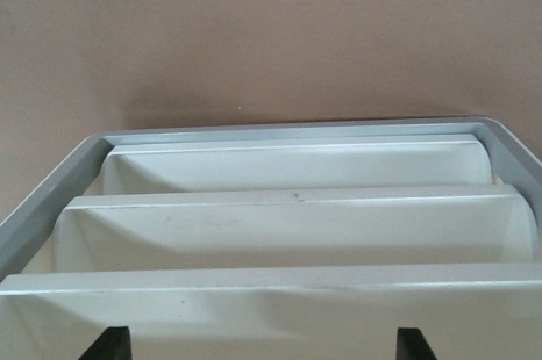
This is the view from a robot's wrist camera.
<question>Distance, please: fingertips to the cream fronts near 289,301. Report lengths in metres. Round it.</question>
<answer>0.03 m</answer>
